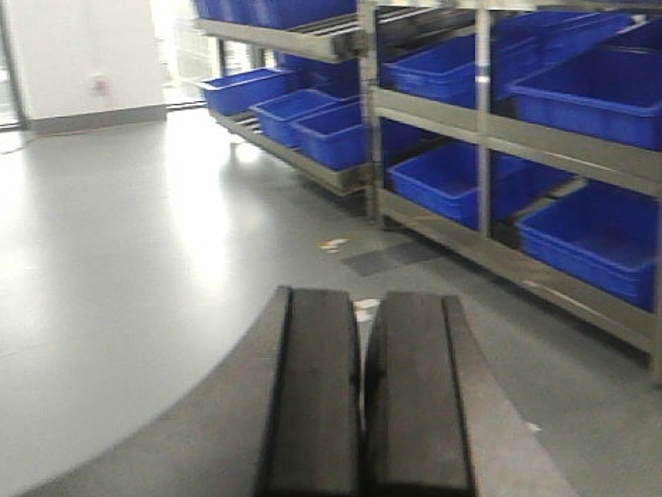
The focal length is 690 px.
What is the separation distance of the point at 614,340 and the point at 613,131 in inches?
22.00

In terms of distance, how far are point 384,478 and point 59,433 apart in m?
1.667

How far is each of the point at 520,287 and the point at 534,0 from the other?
31.68 inches

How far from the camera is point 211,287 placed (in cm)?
213.6

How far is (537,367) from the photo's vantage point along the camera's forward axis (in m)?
1.617

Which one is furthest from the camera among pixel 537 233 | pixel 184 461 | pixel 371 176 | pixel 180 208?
pixel 180 208

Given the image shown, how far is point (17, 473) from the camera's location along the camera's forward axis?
1.463 metres

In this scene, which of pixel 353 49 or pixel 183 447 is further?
pixel 353 49

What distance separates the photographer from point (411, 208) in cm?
201.4

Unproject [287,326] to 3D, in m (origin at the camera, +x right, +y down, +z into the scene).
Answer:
(-0.006, 0.011, 0.103)

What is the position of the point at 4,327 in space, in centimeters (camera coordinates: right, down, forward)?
(-90.1, 21.6, 197.4)

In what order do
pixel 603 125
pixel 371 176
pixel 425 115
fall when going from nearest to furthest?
1. pixel 603 125
2. pixel 425 115
3. pixel 371 176

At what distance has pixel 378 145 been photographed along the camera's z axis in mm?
2070

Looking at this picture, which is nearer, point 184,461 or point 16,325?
point 184,461

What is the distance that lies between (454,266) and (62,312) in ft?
3.816

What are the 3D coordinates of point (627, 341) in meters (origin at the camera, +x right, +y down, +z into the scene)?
(0.652, 0.203, 1.532)

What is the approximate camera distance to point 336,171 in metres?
2.174

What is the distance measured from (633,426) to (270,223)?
57.06 inches

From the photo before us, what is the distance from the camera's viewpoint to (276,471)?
0.077 meters

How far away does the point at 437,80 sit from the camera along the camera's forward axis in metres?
1.782

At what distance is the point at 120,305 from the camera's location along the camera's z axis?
207.9cm

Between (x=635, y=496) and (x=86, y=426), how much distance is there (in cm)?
113.4

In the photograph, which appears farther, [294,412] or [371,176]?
[371,176]
